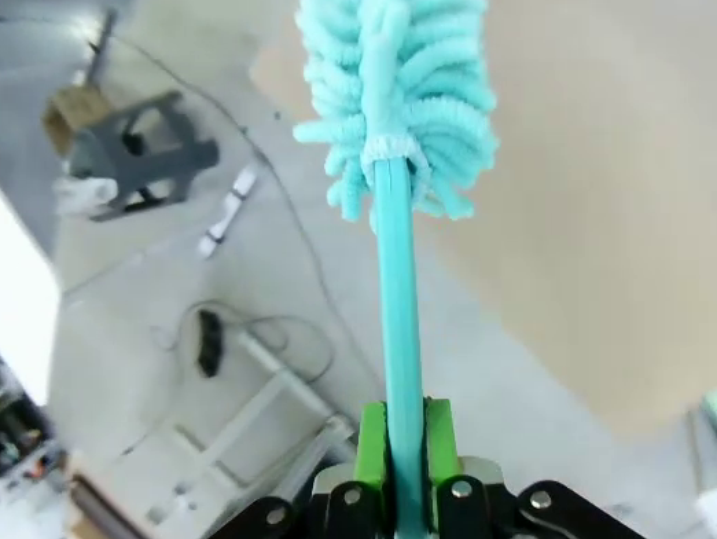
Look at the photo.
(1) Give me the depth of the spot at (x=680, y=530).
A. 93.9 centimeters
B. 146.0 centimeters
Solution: B
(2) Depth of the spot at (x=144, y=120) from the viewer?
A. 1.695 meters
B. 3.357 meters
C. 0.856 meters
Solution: A
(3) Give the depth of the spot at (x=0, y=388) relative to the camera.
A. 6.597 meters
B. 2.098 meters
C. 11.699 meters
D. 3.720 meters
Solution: D
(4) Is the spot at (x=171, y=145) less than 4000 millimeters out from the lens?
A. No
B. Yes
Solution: B
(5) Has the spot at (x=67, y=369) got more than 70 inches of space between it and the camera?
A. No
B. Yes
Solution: B
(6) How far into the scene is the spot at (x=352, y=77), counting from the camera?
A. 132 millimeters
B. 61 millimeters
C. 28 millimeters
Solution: A
